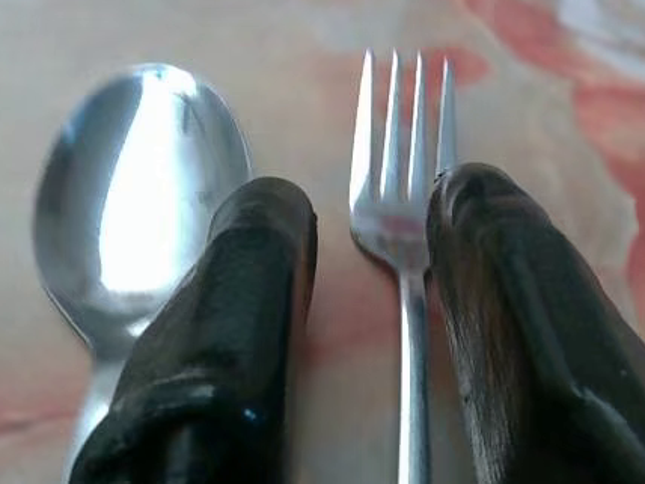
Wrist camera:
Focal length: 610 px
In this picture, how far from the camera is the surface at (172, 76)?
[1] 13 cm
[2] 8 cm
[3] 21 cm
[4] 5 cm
[1]

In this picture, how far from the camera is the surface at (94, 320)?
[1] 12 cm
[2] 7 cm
[1]

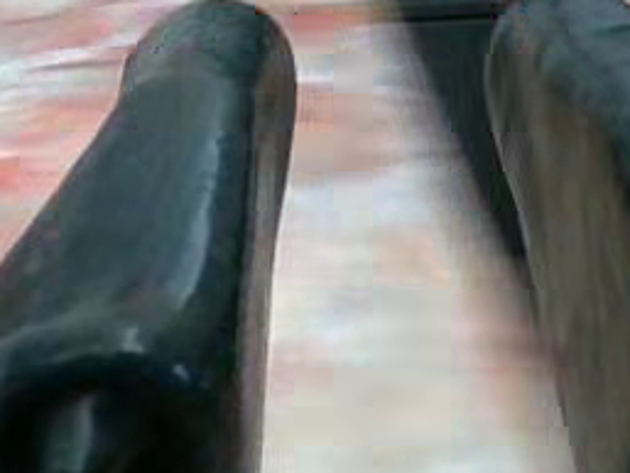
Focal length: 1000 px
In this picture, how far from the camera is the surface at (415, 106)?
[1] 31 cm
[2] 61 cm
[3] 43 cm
[3]

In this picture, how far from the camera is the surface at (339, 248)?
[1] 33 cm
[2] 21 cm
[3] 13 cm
[1]

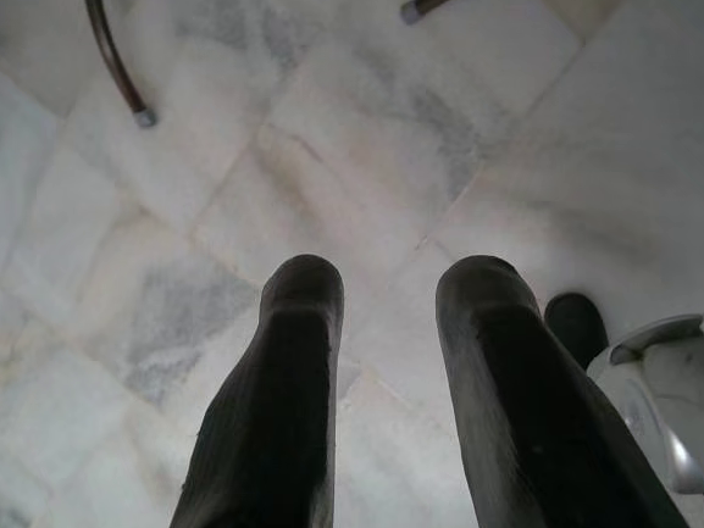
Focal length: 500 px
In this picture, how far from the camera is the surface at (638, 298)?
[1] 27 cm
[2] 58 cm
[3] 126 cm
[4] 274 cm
[2]

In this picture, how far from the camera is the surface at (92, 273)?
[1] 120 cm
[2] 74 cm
[2]

